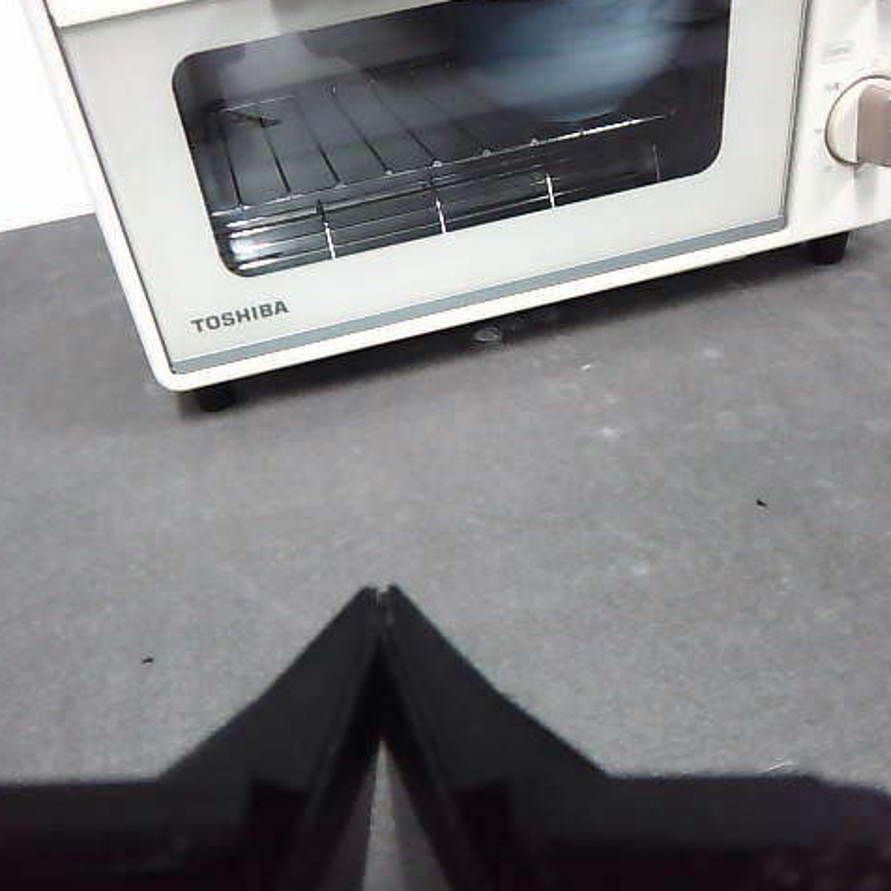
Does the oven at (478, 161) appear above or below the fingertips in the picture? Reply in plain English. In the picture, the oven at (478, 161) is above the fingertips.
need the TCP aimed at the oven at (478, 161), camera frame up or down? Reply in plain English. In my own camera frame, to point at the oven at (478, 161) I have to go up.
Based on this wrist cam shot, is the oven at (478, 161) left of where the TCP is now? No.
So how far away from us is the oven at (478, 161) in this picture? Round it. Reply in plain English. Seen from the camera, the oven at (478, 161) lies at a depth of 0.35 meters.
